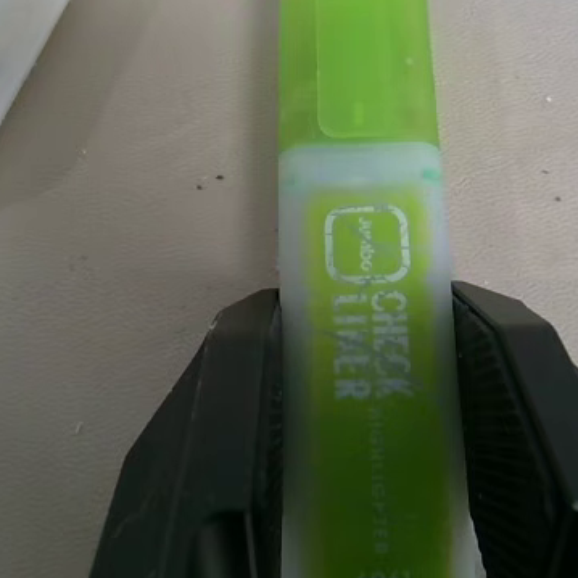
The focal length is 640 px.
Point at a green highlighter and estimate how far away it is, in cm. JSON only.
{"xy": [369, 335], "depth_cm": 8.3}
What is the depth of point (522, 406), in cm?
6.4
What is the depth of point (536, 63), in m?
0.119
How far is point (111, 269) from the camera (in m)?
0.105
